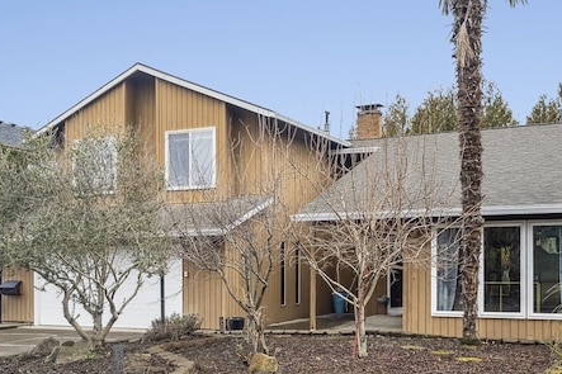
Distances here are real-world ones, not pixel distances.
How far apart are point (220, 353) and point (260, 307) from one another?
46.9 inches

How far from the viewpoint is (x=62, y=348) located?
10.8 m

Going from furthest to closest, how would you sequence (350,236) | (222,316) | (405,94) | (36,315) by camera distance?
(405,94) → (36,315) → (222,316) → (350,236)

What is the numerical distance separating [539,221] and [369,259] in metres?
4.32

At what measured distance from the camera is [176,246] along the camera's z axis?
1133 centimetres

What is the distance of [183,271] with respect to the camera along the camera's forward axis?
16223mm

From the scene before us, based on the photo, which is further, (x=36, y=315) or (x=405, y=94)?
(x=405, y=94)

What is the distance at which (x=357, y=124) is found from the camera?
21511mm

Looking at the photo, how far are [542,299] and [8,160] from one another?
9688mm

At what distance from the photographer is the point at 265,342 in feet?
36.6

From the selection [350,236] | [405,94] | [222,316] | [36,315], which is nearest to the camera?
[350,236]

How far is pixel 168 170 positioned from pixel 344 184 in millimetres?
6320

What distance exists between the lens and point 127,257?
14.1 metres

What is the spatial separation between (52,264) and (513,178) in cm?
880

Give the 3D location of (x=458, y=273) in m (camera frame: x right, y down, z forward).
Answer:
(3.44, 1.67, 12.94)

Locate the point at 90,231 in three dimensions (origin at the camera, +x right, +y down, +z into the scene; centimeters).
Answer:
(-280, 66, 1024)

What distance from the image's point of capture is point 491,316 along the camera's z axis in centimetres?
1260

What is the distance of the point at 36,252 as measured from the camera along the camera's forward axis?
33.4 ft

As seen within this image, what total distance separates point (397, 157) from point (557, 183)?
162 inches

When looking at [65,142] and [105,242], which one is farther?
[65,142]

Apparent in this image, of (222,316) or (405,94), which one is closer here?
(222,316)

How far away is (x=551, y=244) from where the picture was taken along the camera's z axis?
12.3 metres

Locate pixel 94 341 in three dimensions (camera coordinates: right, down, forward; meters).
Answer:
(-2.97, 2.48, 11.05)
